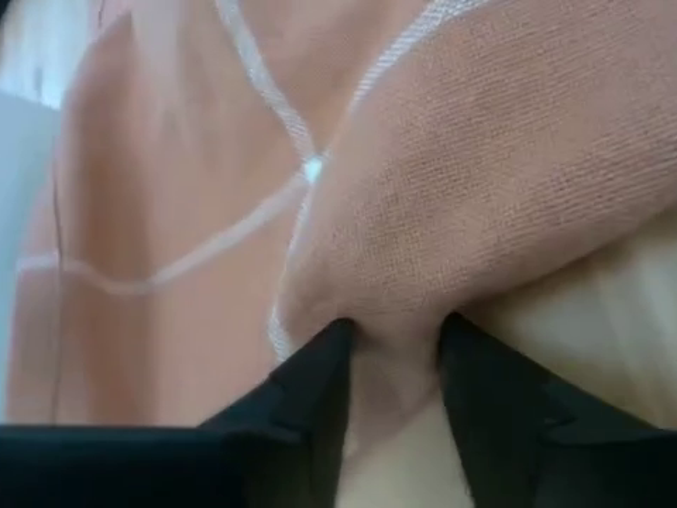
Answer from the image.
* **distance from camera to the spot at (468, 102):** 8.8 cm
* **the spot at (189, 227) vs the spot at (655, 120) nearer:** The spot at (655, 120)
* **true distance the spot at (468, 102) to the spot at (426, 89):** 0.9 cm
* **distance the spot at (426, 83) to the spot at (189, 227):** 12.6 cm
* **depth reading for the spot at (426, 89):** 9.1 cm
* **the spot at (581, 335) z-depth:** 9.1 cm
